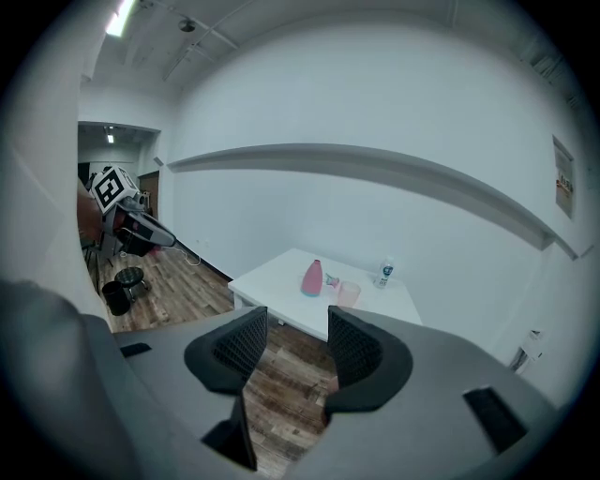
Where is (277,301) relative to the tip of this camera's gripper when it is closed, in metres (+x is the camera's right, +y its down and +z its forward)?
(-0.066, 0.186, 0.402)

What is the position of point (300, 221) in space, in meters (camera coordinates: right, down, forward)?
(0.024, -0.126, 1.089)

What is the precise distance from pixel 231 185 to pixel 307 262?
3.829 ft

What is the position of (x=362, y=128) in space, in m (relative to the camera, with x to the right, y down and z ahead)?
(0.367, -0.617, 0.648)

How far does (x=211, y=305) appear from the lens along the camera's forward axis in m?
1.273

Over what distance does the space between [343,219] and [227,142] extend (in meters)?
1.269

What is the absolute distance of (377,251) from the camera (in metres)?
0.871

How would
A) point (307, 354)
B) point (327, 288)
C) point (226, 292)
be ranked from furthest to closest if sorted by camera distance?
point (226, 292) → point (307, 354) → point (327, 288)

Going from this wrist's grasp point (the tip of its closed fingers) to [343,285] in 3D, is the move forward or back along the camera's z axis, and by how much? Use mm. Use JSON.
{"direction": "forward", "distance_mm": 396}

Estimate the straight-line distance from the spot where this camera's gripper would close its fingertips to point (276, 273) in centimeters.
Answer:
61.6

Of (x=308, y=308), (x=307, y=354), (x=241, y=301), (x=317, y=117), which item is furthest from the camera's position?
(x=307, y=354)

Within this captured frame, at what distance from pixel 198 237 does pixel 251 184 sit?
1.346m

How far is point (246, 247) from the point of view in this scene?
4.674ft

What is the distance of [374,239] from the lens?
2.852 feet

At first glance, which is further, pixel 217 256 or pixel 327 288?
pixel 217 256

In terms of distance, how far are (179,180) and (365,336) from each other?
3.123 metres

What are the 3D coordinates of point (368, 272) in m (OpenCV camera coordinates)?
(0.471, 0.227, 0.869)

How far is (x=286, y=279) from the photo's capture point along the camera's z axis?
2.168 feet

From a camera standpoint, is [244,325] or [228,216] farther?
[228,216]

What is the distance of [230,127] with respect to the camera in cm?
108.2

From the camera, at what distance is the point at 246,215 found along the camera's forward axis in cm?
134.7

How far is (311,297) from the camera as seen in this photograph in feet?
1.834

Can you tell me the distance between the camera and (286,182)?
1089 millimetres

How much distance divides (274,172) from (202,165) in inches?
50.95

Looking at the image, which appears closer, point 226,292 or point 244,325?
point 244,325

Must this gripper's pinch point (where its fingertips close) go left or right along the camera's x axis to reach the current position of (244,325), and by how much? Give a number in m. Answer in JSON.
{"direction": "left", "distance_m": 0.027}

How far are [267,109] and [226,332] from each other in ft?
4.455
